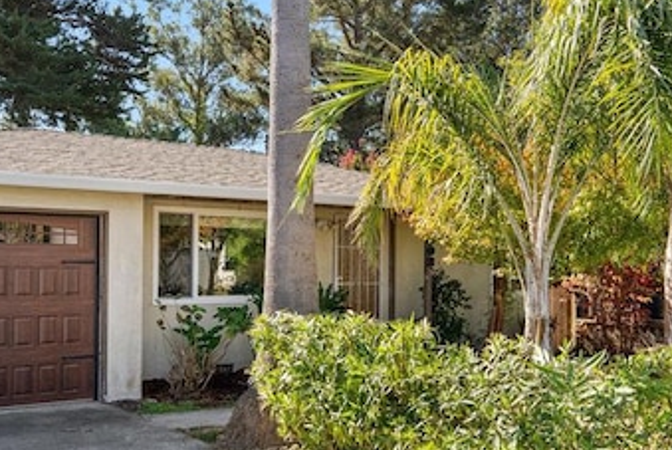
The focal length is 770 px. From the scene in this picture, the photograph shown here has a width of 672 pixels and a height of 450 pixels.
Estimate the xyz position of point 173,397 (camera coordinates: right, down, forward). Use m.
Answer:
(-1.99, 2.11, 9.22)

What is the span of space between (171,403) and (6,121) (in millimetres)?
15855

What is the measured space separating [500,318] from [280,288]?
6893mm

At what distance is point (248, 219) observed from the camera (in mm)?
10595

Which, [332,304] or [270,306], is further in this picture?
[332,304]

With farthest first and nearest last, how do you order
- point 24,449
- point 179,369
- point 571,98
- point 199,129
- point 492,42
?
point 199,129 > point 492,42 > point 179,369 > point 24,449 > point 571,98

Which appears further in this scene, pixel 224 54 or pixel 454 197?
pixel 224 54

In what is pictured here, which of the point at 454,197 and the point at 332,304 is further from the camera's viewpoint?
the point at 332,304

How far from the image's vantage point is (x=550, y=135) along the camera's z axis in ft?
18.6

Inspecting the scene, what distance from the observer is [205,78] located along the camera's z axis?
29509mm

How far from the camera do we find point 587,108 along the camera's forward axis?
215 inches

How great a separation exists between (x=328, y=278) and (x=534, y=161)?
583cm

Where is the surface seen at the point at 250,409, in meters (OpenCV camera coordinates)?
(-0.77, 1.66, 6.79)

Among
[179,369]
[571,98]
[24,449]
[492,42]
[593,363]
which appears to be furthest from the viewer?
[492,42]

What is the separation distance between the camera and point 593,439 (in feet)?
13.5

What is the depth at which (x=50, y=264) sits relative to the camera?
861cm

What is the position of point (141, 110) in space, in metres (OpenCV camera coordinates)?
(-7.43, -4.37, 29.24)

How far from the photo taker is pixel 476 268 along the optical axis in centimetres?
1343

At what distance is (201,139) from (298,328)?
23.5m

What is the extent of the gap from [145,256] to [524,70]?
566cm

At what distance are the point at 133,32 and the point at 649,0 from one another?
1980cm

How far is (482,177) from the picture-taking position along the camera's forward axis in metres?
5.82

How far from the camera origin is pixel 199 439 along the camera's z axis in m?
7.17
